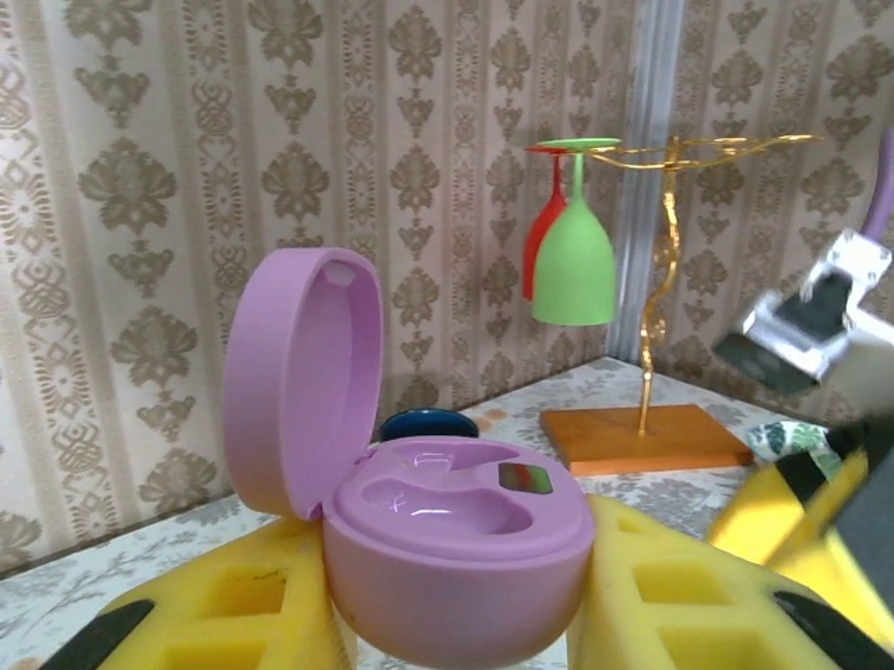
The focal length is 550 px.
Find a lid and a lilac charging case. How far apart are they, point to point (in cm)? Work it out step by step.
Lid: pixel (302, 370), depth ≈ 8.6 cm
Lilac charging case: pixel (457, 538), depth ≈ 6.4 cm
Gap across the image ≈ 3.0 cm
Depth gap = 8.6 − 6.4 = 2.2 cm
Distance = √(gap across the image² + depth gap²) = √(3.0² + 2.2²) = 3.7 cm
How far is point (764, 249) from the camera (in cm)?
75.3
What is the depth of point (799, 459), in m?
0.24
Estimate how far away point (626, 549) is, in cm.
7.1
